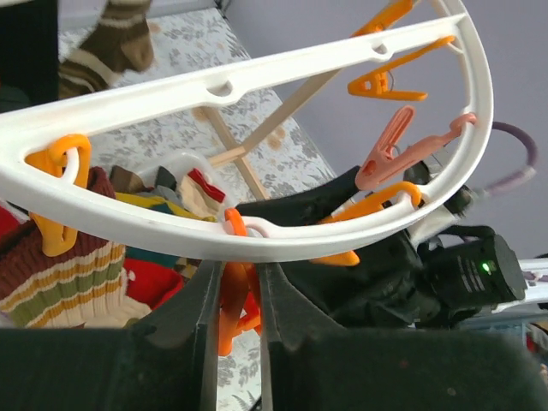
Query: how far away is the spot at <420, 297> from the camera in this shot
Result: Its depth is about 32.7 centimeters.
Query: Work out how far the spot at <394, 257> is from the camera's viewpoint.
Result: The depth is 28.0 centimeters.
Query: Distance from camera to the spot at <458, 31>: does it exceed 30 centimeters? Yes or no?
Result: No
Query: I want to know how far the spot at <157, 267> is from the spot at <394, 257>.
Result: Approximately 27.8 centimeters.
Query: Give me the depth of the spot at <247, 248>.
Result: That's 12.0 centimeters.
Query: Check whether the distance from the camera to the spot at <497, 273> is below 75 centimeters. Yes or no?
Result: Yes
